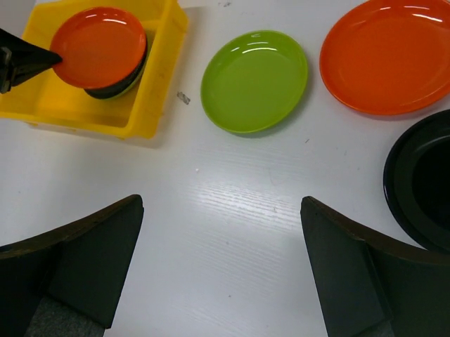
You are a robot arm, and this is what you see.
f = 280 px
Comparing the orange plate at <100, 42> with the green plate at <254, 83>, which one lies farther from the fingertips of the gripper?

The orange plate

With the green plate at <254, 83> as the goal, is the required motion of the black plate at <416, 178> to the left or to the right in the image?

Left

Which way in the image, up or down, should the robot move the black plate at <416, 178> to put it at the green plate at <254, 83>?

Up

